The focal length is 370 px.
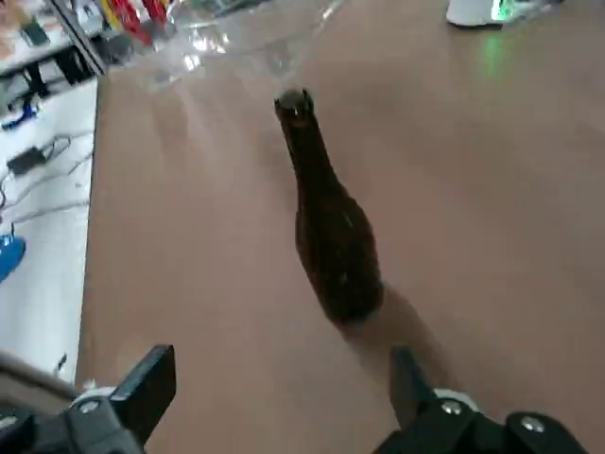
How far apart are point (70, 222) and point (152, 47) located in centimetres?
75.1

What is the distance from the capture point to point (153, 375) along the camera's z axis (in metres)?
0.121

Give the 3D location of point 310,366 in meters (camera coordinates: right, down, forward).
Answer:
(0.008, 0.163, 0.445)

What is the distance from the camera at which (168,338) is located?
51.6 cm

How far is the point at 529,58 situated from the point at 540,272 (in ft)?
1.672

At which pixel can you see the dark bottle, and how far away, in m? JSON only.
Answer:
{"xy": [332, 237], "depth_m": 0.358}

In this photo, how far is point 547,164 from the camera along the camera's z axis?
550 millimetres

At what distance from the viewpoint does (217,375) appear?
1.524ft

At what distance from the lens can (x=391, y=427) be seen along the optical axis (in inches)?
15.06

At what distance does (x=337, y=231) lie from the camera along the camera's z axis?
1.162 feet

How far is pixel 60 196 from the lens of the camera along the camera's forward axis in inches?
32.11

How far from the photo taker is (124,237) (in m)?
0.674

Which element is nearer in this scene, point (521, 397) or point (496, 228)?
point (521, 397)

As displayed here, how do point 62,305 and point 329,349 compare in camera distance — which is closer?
point 329,349

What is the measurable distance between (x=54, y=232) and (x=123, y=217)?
15.8cm

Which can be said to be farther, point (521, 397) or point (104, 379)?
point (104, 379)

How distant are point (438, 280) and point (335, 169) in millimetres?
276

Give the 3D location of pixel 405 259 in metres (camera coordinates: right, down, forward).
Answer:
(0.139, 0.038, 0.506)
